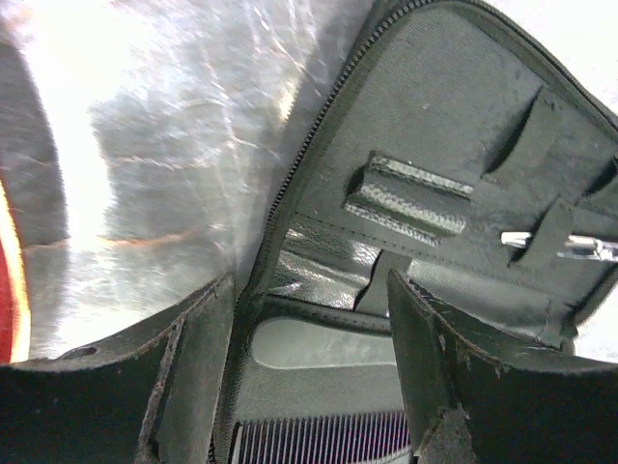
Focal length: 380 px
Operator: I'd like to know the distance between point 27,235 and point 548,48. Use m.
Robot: 0.206 m
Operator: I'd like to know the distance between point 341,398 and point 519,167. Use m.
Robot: 0.134 m
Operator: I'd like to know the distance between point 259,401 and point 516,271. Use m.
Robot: 0.144 m
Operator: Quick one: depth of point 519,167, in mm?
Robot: 164 mm
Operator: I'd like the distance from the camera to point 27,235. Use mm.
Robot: 120 mm
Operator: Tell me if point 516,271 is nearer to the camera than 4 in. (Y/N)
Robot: N
